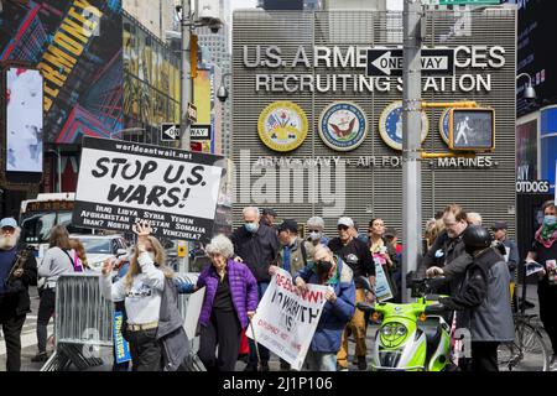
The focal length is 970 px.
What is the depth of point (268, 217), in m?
13.828
